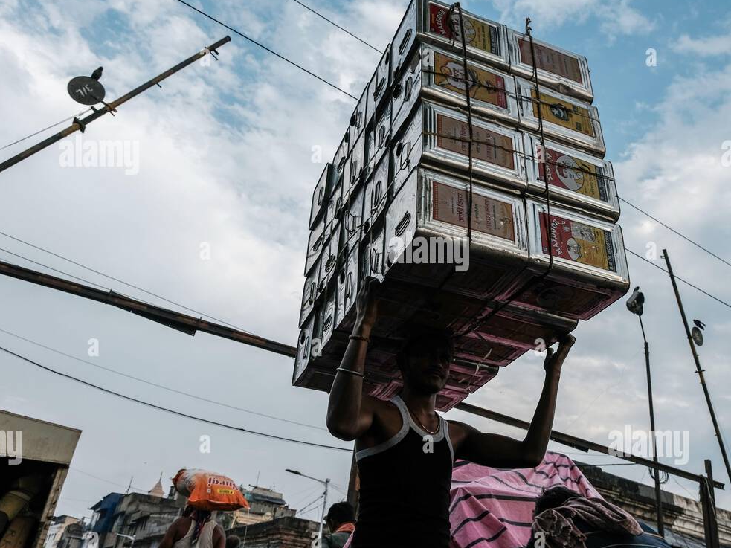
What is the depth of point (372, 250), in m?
3.031
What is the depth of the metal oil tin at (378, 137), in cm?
360.0
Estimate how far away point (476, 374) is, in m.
3.457
